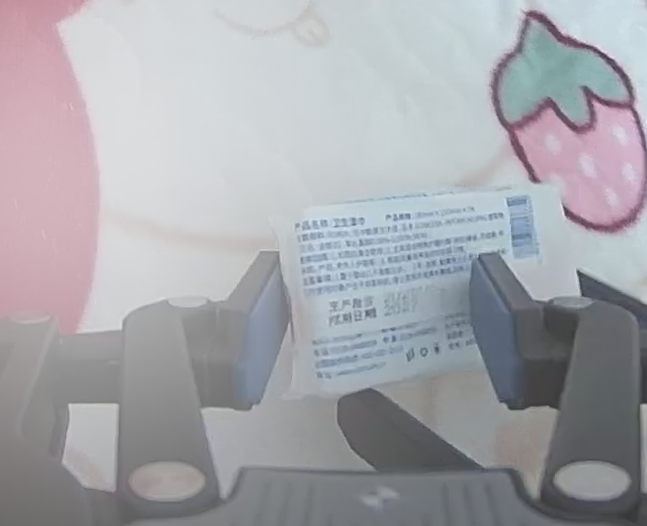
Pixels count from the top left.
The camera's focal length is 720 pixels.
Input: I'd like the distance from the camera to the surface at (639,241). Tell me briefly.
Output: Approximately 23.9 centimetres.
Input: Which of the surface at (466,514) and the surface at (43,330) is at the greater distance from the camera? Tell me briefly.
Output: The surface at (43,330).
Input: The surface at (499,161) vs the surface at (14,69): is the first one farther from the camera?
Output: Yes.
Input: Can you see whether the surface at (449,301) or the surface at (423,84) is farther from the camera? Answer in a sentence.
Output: The surface at (423,84) lies farther out.
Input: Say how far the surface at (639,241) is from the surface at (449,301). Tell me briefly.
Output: Straight line: 11.8 centimetres.
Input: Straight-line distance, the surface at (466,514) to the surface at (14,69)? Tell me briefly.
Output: Close to 16.5 centimetres.
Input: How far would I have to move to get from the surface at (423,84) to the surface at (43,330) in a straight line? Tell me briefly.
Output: Around 15.7 centimetres, point to point.
